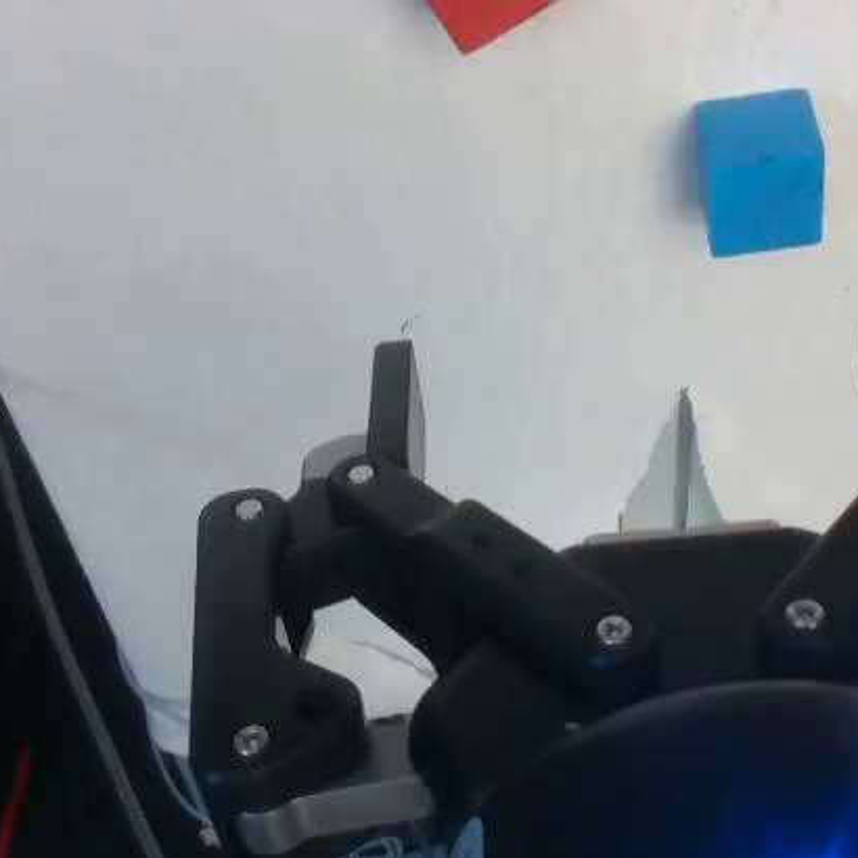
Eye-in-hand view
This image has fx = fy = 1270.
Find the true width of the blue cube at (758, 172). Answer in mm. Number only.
51
